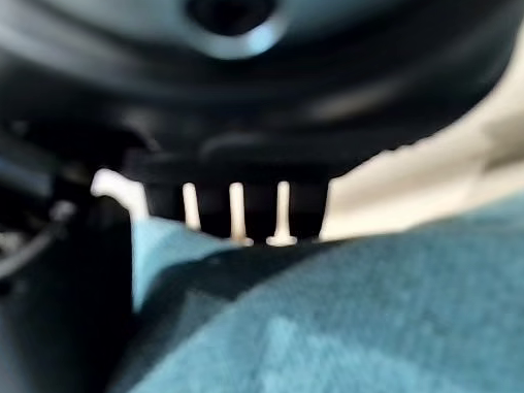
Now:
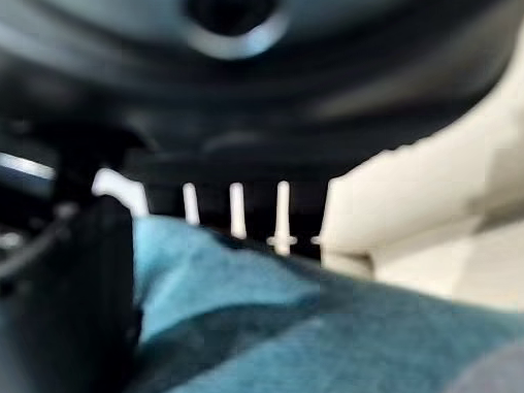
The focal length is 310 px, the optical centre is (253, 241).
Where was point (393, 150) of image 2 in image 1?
on the gripper
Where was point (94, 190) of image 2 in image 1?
on the gripper
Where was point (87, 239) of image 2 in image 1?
on the gripper
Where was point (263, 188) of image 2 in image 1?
on the gripper
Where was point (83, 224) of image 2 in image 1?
on the gripper
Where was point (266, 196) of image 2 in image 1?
on the gripper
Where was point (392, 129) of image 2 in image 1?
on the gripper
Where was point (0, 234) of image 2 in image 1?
on the gripper
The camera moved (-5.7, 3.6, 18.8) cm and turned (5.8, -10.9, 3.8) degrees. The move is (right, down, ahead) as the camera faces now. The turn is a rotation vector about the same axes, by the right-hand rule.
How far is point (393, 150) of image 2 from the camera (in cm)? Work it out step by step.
In image 1: it moves with the camera, so can't triangulate
Depth by eye ≈ 6.8 cm
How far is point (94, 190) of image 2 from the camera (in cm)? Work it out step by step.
In image 1: it moves with the camera, so can't triangulate
Depth by eye ≈ 6.4 cm
